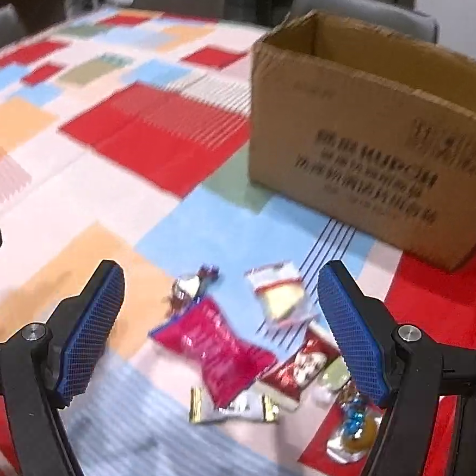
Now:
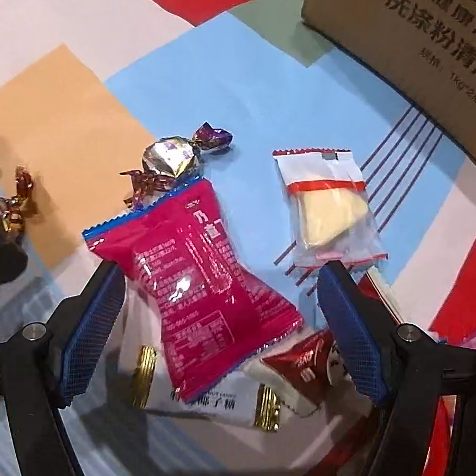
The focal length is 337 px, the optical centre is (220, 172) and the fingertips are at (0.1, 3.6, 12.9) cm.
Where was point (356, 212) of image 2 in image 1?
[297, 296]
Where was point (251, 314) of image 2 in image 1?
[248, 358]
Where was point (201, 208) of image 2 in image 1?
[210, 310]
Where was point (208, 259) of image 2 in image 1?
[220, 333]
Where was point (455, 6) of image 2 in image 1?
[335, 157]
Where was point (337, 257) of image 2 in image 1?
[291, 322]
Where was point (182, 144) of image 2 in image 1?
[192, 277]
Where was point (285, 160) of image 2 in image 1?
[252, 276]
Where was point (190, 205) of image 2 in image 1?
[204, 309]
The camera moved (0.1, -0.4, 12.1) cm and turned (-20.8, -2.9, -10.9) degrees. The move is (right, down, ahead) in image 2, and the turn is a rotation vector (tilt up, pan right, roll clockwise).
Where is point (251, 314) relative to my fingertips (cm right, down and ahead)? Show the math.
In image 1: (248, 358)
Lens distortion: too large to triangulate
Depth ≈ 11.2 cm
Right of the camera ≈ 1.1 cm
Down from the camera ≈ 5.0 cm
From the fingertips = (right, down, depth) - fingertips = (1.1, 5.0, 11.2) - (0.1, 3.6, 12.9) = (1.0, 1.4, -1.7) cm
Between the fingers? yes
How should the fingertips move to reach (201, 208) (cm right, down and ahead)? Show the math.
In image 1: (210, 310)
Lens distortion: too large to triangulate
Depth ≈ 13.0 cm
Right of the camera = (x - centre x) * depth / focal length = (201 - 220) * 13.0 / 337 = -0.7 cm
Down from the camera = (y - centre y) * depth / focal length = (208 - 172) * 13.0 / 337 = 1.4 cm
From the fingertips = (right, down, depth) - fingertips = (-0.7, 1.4, 13.0) - (0.1, 3.6, 12.9) = (-0.8, -2.2, 0.1) cm
Between the fingers? no
